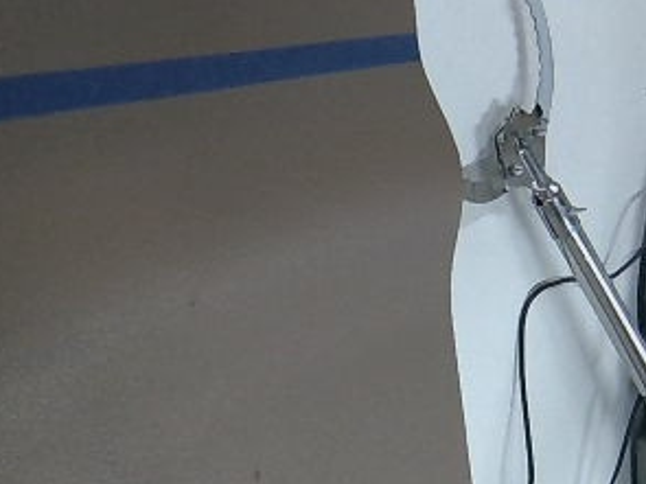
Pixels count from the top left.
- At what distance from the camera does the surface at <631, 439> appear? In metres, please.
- Around 0.745 m
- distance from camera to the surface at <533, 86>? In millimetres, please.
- Around 636 mm
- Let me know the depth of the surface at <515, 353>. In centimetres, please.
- Around 62.3 cm
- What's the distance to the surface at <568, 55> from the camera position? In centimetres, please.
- Around 67.4 cm
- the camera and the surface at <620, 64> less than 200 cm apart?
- Yes
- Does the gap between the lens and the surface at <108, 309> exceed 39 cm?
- No
